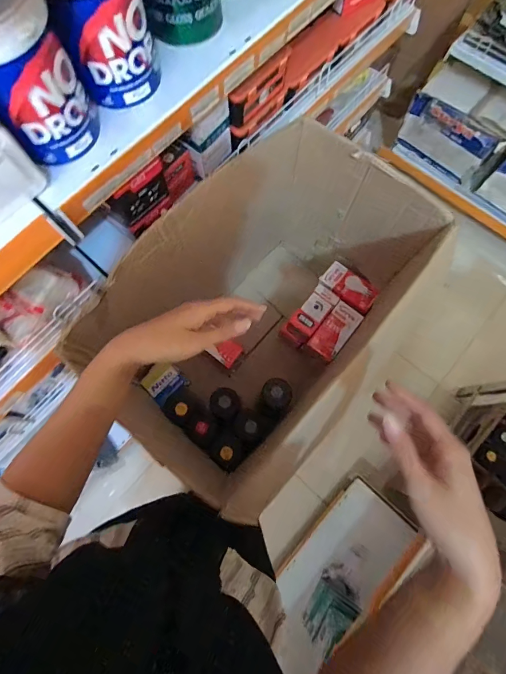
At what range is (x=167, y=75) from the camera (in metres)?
0.445

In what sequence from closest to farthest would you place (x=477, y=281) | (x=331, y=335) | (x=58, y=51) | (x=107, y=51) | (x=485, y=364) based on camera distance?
(x=58, y=51)
(x=107, y=51)
(x=331, y=335)
(x=485, y=364)
(x=477, y=281)

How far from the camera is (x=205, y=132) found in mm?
559

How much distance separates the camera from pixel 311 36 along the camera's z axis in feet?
2.164

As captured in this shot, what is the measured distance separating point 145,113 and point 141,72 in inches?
1.72

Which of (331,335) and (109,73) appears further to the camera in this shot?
(331,335)

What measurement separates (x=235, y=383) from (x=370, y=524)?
2.186 feet

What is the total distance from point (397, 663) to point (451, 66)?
5.927ft

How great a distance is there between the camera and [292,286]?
3.240 ft

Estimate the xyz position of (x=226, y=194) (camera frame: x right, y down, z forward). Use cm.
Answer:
(-4.7, -25.0, 60.2)

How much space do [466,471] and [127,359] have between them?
11.46 inches

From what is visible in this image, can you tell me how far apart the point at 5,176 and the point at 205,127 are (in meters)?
0.320

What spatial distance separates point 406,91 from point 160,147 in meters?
1.791

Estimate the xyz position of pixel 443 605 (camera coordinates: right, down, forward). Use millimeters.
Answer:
(137, 193, 270)

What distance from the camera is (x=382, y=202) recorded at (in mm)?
633

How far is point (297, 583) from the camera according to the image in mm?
1120

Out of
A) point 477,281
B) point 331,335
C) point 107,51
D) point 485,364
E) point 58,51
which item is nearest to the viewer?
point 58,51

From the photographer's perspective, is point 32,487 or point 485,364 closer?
point 32,487

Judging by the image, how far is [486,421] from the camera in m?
1.095

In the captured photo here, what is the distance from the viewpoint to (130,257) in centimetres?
51.5

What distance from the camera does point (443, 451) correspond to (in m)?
0.283

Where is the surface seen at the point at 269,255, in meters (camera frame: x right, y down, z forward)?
(0.043, -0.233, 0.986)

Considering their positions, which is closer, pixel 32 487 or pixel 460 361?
pixel 32 487
